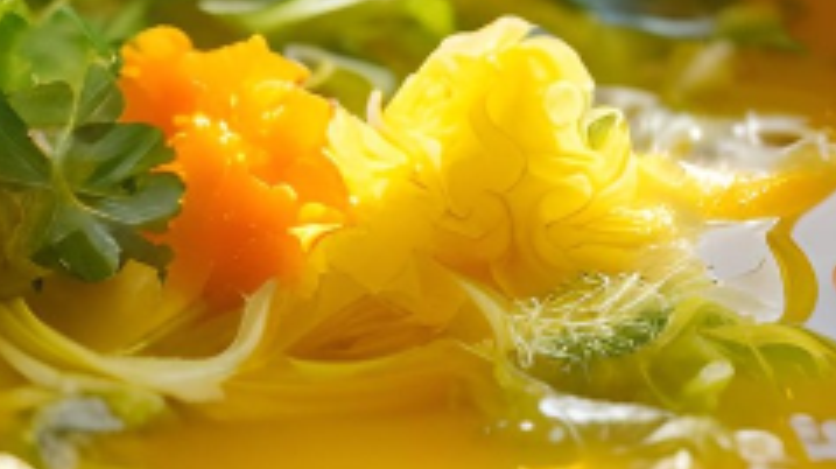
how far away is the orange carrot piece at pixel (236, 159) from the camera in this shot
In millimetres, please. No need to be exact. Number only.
300

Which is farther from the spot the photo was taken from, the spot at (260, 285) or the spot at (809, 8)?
spot at (809, 8)

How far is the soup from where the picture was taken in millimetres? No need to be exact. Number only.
299

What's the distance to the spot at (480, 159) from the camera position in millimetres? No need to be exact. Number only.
298

